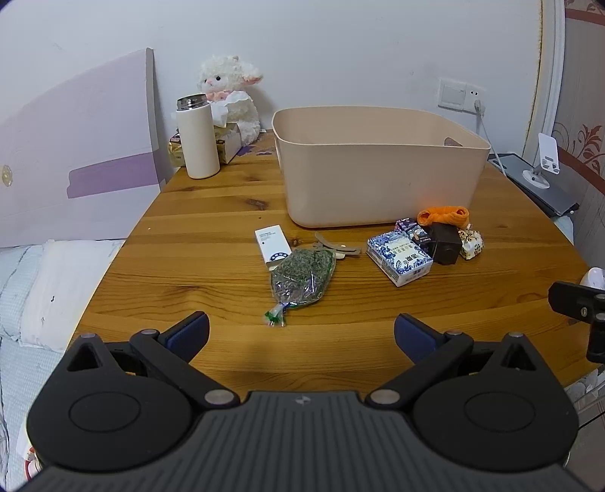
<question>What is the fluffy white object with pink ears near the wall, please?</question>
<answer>A plush toy</answer>
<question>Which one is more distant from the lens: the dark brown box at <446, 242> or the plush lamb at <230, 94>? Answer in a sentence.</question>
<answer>It would be the plush lamb.</answer>
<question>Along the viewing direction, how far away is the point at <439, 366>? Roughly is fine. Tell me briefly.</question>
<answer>Estimated at 3 inches.</answer>
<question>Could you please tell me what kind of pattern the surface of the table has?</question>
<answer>Wood grain with dark knots</answer>
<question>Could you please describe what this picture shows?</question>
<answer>A black robotic gripper faces a wooden table holding a large beige bin, a white bottle, a plush toy, a bag of dried green material and several small items.</answer>
